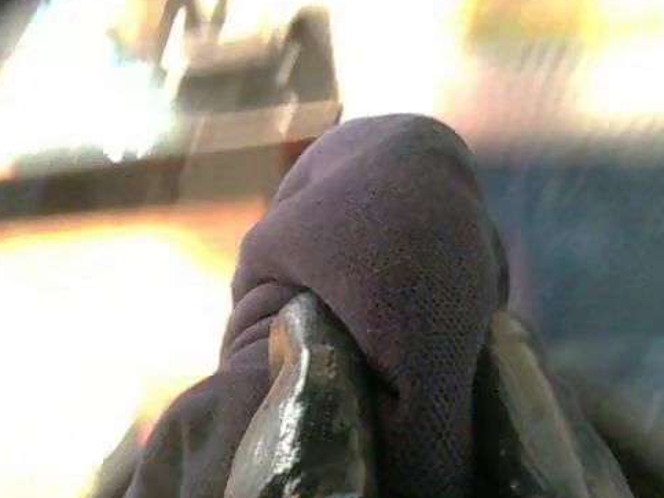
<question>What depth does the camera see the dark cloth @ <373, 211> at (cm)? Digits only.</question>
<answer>7.8</answer>
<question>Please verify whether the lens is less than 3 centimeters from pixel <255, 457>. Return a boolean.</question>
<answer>false</answer>
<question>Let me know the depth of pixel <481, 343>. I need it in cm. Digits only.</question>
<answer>6.9</answer>
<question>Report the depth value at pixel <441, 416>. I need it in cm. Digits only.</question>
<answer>6.3</answer>
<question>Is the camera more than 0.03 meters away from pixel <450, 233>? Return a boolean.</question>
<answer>true</answer>
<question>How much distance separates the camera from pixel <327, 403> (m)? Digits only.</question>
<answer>0.063</answer>
